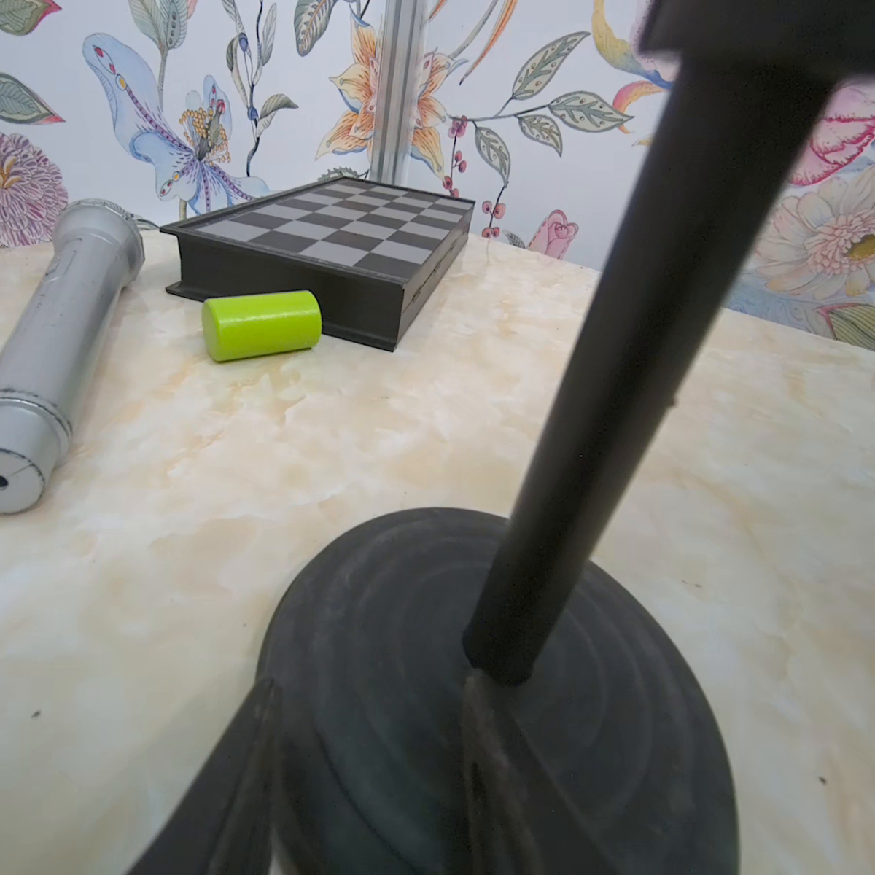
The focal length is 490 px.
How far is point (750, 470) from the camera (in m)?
0.236
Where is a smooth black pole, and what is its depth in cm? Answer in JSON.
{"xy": [742, 111], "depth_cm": 4.9}
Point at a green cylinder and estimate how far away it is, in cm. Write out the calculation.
Pixel: (246, 323)
Endpoints: (202, 332), (320, 315)
Apparent size = sqrt((320 - 202)**2 + (332 - 315)**2) = 119 px
Real size ~ 6.0 cm
Depth = focal length * real size / apparent size = 490 * 6.0 / 119 = 24.7 cm
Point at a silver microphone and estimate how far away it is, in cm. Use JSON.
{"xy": [23, 411], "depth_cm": 16.0}
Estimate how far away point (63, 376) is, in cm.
18.4
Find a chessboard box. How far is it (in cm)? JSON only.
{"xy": [368, 302], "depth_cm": 28.5}
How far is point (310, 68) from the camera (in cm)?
55.5
